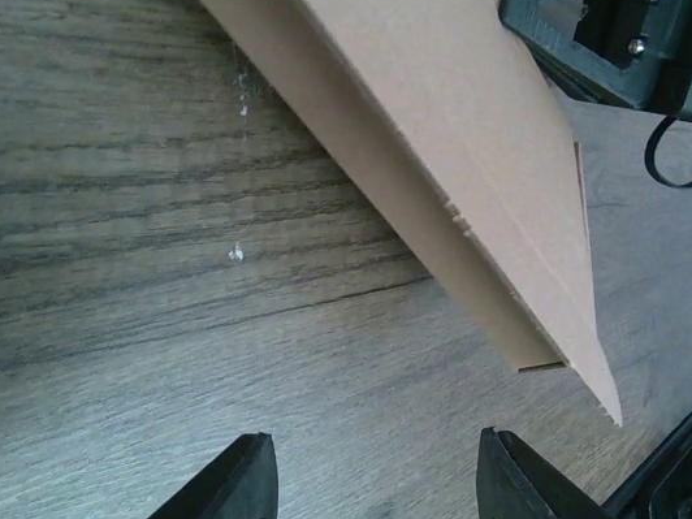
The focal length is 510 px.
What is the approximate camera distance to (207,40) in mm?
165

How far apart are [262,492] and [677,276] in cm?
44.6

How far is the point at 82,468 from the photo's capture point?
0.451 ft

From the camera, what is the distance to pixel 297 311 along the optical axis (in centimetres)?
18.1

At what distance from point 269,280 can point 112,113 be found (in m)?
0.068

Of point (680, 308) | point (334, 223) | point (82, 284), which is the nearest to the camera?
point (82, 284)

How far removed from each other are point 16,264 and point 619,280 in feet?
1.147

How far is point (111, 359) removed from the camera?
0.143 meters

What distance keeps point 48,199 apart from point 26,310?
0.029 metres

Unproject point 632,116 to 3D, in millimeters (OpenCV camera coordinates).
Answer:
(214, -107, 370)

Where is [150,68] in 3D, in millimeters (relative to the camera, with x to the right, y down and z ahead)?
(-57, -56, 153)

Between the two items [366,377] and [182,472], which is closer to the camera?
[182,472]

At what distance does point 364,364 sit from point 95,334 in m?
0.098

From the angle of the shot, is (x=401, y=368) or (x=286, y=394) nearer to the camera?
(x=286, y=394)

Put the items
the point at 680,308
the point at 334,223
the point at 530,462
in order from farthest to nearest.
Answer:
the point at 680,308 > the point at 334,223 > the point at 530,462

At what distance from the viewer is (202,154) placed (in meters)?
0.162

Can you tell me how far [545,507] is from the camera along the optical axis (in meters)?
0.063

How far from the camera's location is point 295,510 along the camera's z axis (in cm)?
17.7

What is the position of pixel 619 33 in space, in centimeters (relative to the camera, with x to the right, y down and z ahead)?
(12.4, -10.3, 22.6)

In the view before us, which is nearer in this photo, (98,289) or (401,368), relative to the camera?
(98,289)

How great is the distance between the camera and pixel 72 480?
0.136 meters

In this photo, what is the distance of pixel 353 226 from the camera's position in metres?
0.198

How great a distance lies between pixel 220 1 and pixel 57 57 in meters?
0.047
